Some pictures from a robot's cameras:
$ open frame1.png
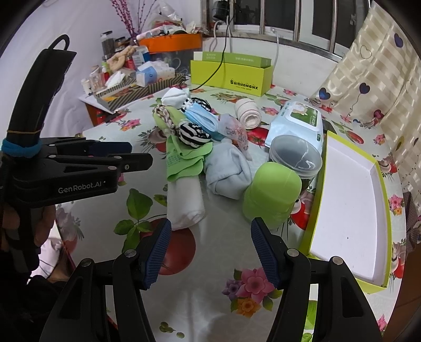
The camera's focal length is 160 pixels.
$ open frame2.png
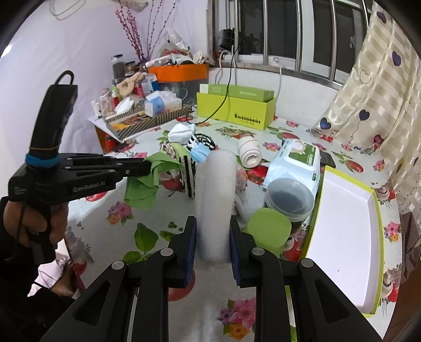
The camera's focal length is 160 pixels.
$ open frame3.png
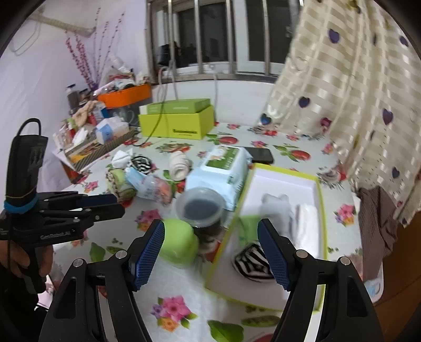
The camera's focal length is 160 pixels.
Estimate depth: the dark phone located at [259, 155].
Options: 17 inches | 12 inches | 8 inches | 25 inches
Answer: 17 inches
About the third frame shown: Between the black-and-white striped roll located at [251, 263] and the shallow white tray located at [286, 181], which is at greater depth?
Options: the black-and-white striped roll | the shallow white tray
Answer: the shallow white tray
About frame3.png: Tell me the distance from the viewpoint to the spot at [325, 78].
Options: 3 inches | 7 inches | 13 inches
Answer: 13 inches
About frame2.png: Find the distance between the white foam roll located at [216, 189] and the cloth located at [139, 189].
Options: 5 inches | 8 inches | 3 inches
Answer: 5 inches
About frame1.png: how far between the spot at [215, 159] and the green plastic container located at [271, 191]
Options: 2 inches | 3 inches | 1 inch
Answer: 3 inches
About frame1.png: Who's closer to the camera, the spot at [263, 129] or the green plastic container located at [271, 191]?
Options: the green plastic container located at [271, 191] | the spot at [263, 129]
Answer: the green plastic container located at [271, 191]
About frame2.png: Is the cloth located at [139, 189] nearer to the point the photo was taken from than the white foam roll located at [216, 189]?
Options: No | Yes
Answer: No
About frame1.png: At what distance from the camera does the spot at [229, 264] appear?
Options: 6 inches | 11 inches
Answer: 6 inches
